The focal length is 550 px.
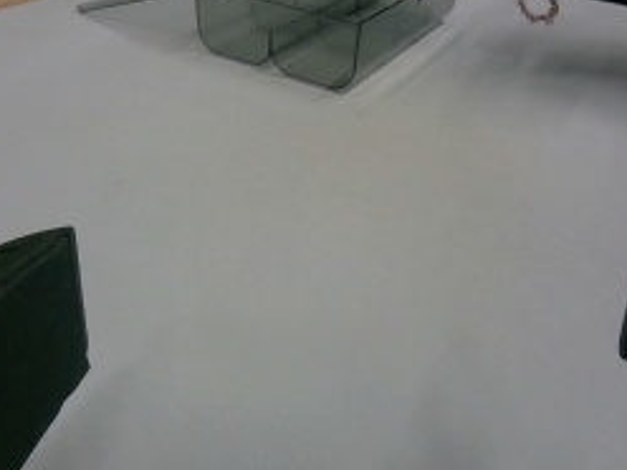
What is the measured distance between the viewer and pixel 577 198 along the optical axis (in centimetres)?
26.5

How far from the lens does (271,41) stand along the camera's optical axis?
0.342 m

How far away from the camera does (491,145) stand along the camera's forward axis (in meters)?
0.300

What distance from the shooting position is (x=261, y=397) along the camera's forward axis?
0.168m

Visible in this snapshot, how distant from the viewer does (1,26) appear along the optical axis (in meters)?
0.391

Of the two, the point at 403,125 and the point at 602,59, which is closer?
the point at 403,125

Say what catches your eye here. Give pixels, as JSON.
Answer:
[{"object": "small pinkish ring", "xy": [534, 3]}]

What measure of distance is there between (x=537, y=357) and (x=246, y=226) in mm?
122

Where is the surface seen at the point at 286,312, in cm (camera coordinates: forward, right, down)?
(19.6, -1.0, 2.8)

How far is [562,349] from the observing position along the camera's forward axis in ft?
0.628

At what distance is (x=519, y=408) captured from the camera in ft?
0.565

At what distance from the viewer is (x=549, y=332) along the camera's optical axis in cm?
19.7

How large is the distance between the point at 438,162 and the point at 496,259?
0.073m

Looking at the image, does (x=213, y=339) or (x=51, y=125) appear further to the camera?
(x=51, y=125)

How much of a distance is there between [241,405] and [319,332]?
39 mm

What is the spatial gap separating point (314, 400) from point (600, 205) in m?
0.176

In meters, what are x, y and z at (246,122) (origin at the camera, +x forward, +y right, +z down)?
(0.301, -0.037, -0.062)

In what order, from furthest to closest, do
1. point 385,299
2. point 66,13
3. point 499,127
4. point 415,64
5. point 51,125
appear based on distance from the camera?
point 66,13 → point 415,64 → point 499,127 → point 51,125 → point 385,299
